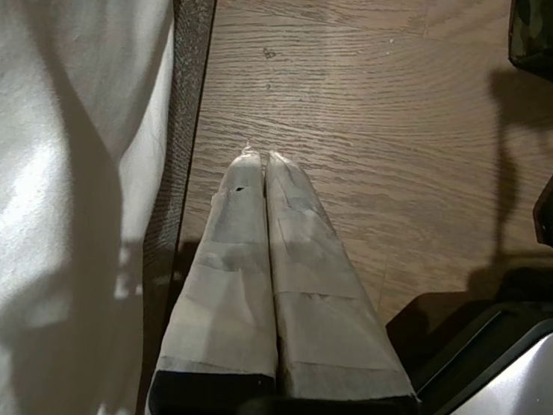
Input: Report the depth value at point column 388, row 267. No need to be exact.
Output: Around 63 cm.
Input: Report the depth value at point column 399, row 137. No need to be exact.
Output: Around 62 cm.
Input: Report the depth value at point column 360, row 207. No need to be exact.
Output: Around 62 cm.
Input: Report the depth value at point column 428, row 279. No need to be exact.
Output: Around 63 cm.
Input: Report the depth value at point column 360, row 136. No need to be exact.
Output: Around 62 cm.
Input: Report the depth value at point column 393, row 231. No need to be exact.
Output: Around 63 cm.
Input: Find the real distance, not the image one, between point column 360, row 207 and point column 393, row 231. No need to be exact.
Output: Around 5 cm.
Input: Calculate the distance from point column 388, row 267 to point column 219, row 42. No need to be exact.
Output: Around 35 cm.
